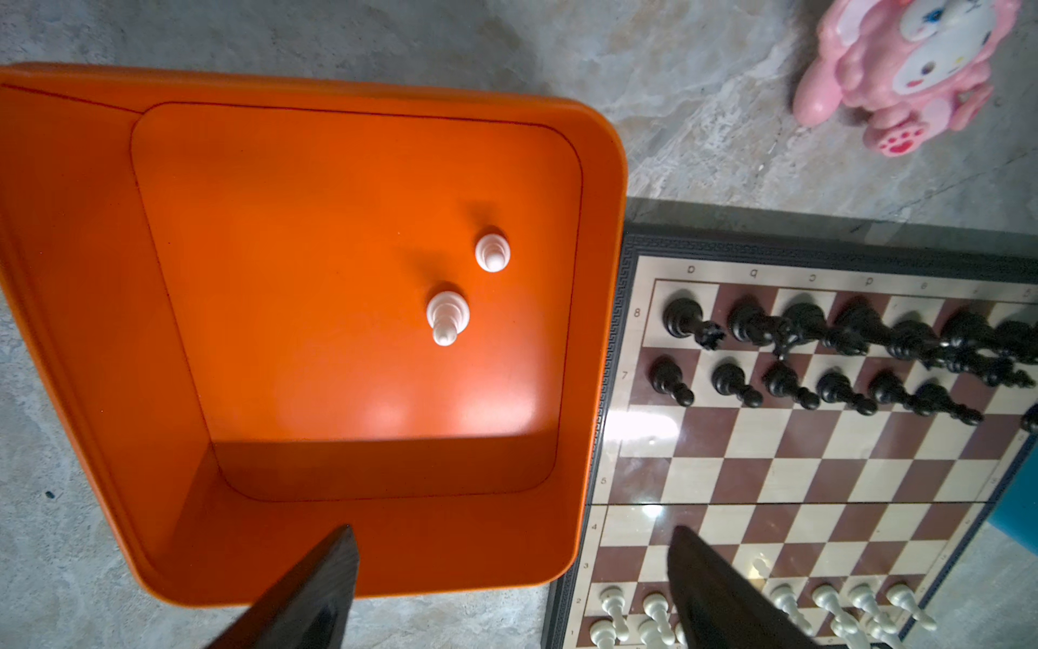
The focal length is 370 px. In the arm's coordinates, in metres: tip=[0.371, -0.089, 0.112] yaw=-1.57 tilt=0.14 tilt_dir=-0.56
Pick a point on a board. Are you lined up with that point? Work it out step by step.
Board: at (834, 496)
Going straight down, the gripper lands at: (493, 368)
Gap right in the image ≈ 0.209 m
Gap up in the image ≈ -0.085 m
Image right, in the arm's axes = (cos(yaw), sin(yaw)) = (cos(-1.57), sin(-1.57)) = (0.001, -1.000)
Image up, in the arm's axes = (-sin(yaw), cos(yaw)) = (1.000, 0.001)
Move = gap right * image right + gap up * image up = 0.209 * (0.001, -1.000) + (-0.085) * (1.000, 0.001) = (-0.085, -0.209) m
New position = tip + move = (0.371, -0.089) + (-0.085, -0.209) = (0.286, -0.298) m
Length of the move = sqrt((-0.085)^2 + (-0.209)^2) = 0.226 m
Lined up (within 0.02 m)? 0.226 >= 0.02, so no
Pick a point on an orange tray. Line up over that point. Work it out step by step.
Orange tray: at (239, 226)
Going straight down, the gripper lands at: (493, 368)
Gap right in the image ≈ -0.107 m
Gap up in the image ≈ 0.066 m
Image right, in the arm's axes = (cos(yaw), sin(yaw)) = (cos(-1.57), sin(-1.57)) = (0.001, -1.000)
Image up, in the arm's axes = (-sin(yaw), cos(yaw)) = (1.000, 0.001)
Move = gap right * image right + gap up * image up = -0.107 * (0.001, -1.000) + 0.066 * (1.000, 0.001) = (0.066, 0.107) m
New position = tip + move = (0.371, -0.089) + (0.066, 0.107) = (0.437, 0.018) m
Length of the move = sqrt(0.066^2 + 0.107^2) = 0.126 m
Already lined up (within 0.02 m)? 0.126 >= 0.02, so no
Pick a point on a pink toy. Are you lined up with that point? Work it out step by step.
Pink toy: at (903, 52)
Going straight down, the gripper lands at: (493, 368)
Gap right in the image ≈ 0.142 m
Gap up in the image ≈ 0.123 m
Image right, in the arm's axes = (cos(yaw), sin(yaw)) = (cos(-1.57), sin(-1.57)) = (0.001, -1.000)
Image up, in the arm's axes = (-sin(yaw), cos(yaw)) = (1.000, 0.001)
Move = gap right * image right + gap up * image up = 0.142 * (0.001, -1.000) + 0.123 * (1.000, 0.001) = (0.123, -0.142) m
New position = tip + move = (0.371, -0.089) + (0.123, -0.142) = (0.494, -0.231) m
Length of the move = sqrt(0.123^2 + (-0.142)^2) = 0.188 m
Lined up (within 0.02 m)? 0.188 >= 0.02, so no
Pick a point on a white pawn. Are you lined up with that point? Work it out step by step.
White pawn: at (899, 593)
Going straight down, the gripper lands at: (493, 368)
Gap right in the image ≈ 0.285 m
Gap up in the image ≈ -0.168 m
Image right, in the arm's axes = (cos(yaw), sin(yaw)) = (cos(-1.57), sin(-1.57)) = (0.001, -1.000)
Image up, in the arm's axes = (-sin(yaw), cos(yaw)) = (1.000, 0.001)
Move = gap right * image right + gap up * image up = 0.285 * (0.001, -1.000) + (-0.168) * (1.000, 0.001) = (-0.168, -0.285) m
New position = tip + move = (0.371, -0.089) + (-0.168, -0.285) = (0.203, -0.374) m
Length of the move = sqrt((-0.168)^2 + (-0.285)^2) = 0.331 m
Lined up (within 0.02 m)? 0.331 >= 0.02, so no
